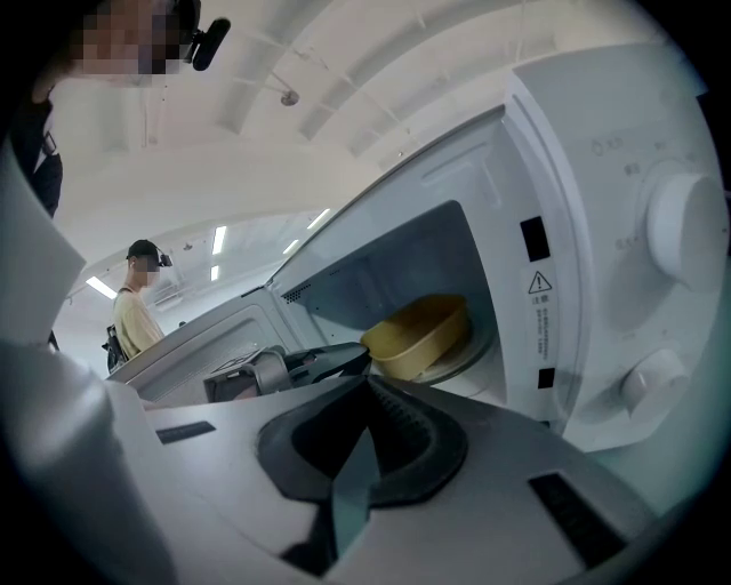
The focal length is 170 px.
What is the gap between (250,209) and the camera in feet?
6.09

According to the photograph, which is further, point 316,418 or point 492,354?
point 492,354

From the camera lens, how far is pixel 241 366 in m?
0.14

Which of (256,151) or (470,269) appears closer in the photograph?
(470,269)

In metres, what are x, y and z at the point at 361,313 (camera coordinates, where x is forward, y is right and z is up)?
(0.422, -0.015, -0.056)

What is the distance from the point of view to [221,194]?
5.145 feet

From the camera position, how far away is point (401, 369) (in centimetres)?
20.4

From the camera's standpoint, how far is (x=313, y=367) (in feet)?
0.58

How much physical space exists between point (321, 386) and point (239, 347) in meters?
0.23

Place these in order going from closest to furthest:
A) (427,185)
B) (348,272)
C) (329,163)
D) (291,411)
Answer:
1. (291,411)
2. (427,185)
3. (348,272)
4. (329,163)

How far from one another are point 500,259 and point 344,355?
18.4 cm

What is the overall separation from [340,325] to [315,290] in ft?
0.32

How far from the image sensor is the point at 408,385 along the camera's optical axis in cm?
8.6

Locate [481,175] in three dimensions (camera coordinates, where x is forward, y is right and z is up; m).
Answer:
(0.069, 0.058, 0.059)

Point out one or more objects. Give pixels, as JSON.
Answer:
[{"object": "person", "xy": [137, 309]}, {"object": "yellow food container", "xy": [420, 333]}]

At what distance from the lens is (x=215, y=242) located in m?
2.93

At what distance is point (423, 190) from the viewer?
90 mm

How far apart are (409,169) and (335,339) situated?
33.3cm
